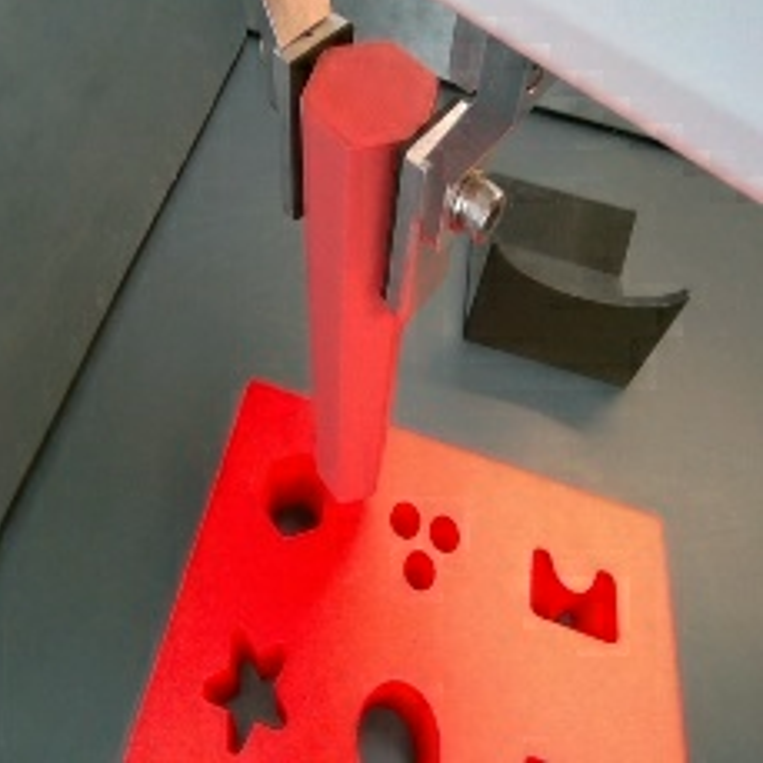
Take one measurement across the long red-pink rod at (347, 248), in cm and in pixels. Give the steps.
Physical size ≈ 14.4 cm
Edge pixels: (316, 467), (377, 44)
Size in pixels = sqrt((377 - 316)^2 + (467 - 44)^2) = 427 px
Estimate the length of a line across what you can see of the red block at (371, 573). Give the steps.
Physical size ≈ 23.6 cm
Edge pixels: (188, 573), (664, 573)
Size in pixels = 664 - 188 = 476 px
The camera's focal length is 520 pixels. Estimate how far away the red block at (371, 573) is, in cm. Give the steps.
Depth = focal length * physical size / size in pixels = 520 * 23.6 / 476 = 25.8 cm
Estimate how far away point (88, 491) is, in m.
0.31
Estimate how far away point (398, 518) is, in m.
0.28
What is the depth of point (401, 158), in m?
0.12
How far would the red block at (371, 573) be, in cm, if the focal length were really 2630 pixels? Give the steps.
Depth = focal length * physical size / size in pixels = 2630 * 23.6 / 476 = 130.4 cm
